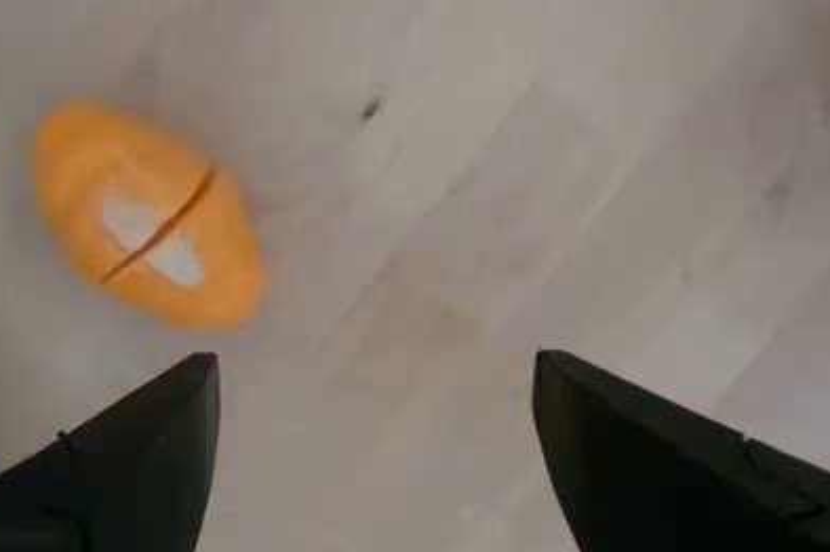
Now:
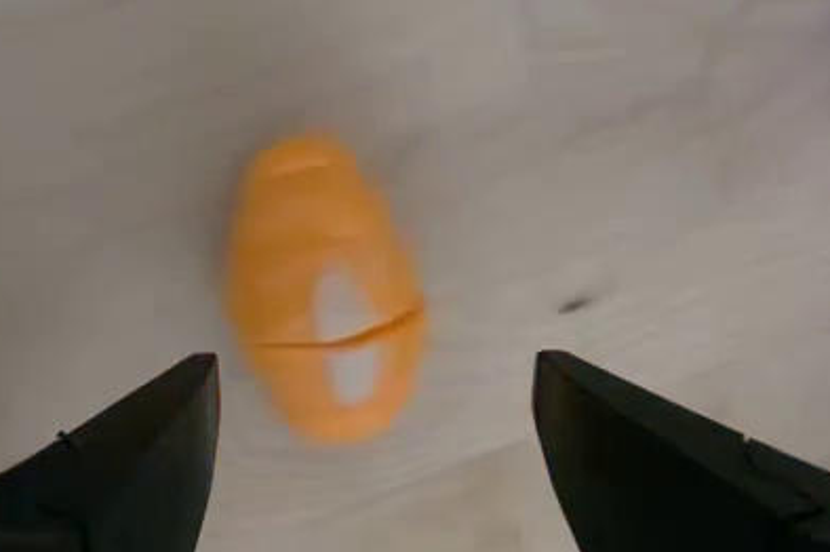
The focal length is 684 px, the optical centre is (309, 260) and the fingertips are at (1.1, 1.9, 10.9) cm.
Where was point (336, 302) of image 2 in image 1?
[130, 217]
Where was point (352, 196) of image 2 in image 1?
[104, 129]
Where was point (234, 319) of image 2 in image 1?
[78, 269]
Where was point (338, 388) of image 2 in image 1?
[178, 279]
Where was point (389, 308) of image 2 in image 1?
[176, 197]
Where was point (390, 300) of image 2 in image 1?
[168, 193]
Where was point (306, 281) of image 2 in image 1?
[101, 212]
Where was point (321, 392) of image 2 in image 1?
[170, 288]
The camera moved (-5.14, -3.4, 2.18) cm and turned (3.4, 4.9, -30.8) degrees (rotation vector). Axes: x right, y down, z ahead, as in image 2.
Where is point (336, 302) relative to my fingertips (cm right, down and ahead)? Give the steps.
In image 1: (130, 217)
Lens distortion: small
Without the rotation = (130, 217) rotated by (-3.4, -4.9, 30.8) degrees = (108, 153)
Shift in x = 108 - 336 = -228 px
Pixels from centre = 108 - 309 = -201 px
Depth = (focal length * move right - pixels from centre * move ahead) / shift = (684 * (-5.14) - (-201) * 2.18) / (-228) = (-3515.76 - (-438.18)) / (-228) = -3077.58 / (-228) = 13.5 cm
Right of the camera = (x - centre x) * depth / focal length = (336 - 309) * 13.5 / 684 = 0.5 cm
Down from the camera = (y - centre y) * depth / focal length = (302 - 260) * 13.5 / 684 = 0.8 cm
From the fingertips = (right, down, depth) - fingertips = (0.5, 0.8, 13.5) - (1.1, 1.9, 10.9) = (-0.6, -1.1, 2.6) cm
Would closing now pinch that exact spot? no
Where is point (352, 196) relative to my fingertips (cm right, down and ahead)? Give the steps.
In image 1: (104, 129)
Lens distortion: small
Without the rotation = (104, 129) rotated by (-3.4, -4.9, 30.8) degrees = (132, 64)
Shift in x = 132 - 352 = -220 px
Pixels from centre = 132 - 309 = -177 px
Depth = (focal length * move right - pixels from centre * move ahead) / shift = (684 * (-5.14) - (-177) * 2.18) / (-220) = (-3515.76 - (-385.86)) / (-220) = -3129.9 / (-220) = 14.2 cm
Right of the camera = (x - centre x) * depth / focal length = (352 - 309) * 14.2 / 684 = 0.9 cm
Down from the camera = (y - centre y) * depth / focal length = (196 - 260) * 14.2 / 684 = -1.3 cm
From the fingertips = (right, down, depth) - fingertips = (0.9, -1.3, 14.2) - (1.1, 1.9, 10.9) = (-0.2, -3.2, 3.3) cm
Would closing now pinch that exact spot? no
